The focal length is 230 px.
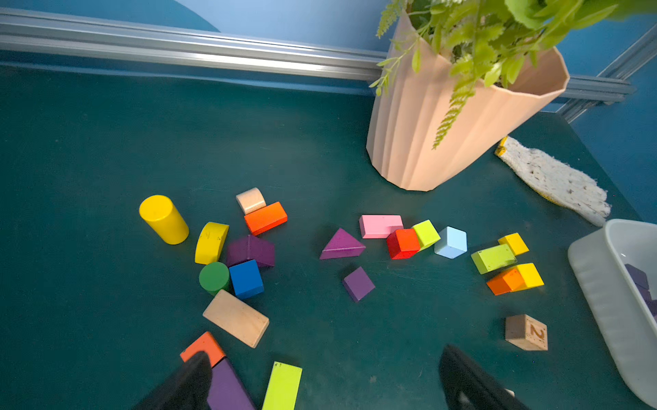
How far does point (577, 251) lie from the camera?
1.183 ft

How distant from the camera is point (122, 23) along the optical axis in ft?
0.981

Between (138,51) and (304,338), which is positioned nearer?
(304,338)

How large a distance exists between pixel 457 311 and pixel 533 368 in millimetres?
112

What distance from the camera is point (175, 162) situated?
0.320 metres

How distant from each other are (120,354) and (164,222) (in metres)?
0.124

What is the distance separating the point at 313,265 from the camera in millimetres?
295

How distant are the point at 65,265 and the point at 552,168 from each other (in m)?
0.782

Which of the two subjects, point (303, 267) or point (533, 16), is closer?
point (533, 16)

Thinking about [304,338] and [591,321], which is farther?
[591,321]

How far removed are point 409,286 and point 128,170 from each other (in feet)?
1.308

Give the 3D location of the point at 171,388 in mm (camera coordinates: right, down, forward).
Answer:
(-49, 50, 74)

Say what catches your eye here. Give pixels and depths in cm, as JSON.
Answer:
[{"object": "purple wedge", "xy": [341, 245], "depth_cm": 28.3}, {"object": "green table", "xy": [107, 141], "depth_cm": 31.4}]

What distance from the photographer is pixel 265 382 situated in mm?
234

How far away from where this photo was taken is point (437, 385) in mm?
263

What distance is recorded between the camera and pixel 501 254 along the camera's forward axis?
0.340 metres

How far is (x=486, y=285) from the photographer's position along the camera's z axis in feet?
1.083

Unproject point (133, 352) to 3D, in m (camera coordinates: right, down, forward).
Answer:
(-0.187, 0.118, 0.224)
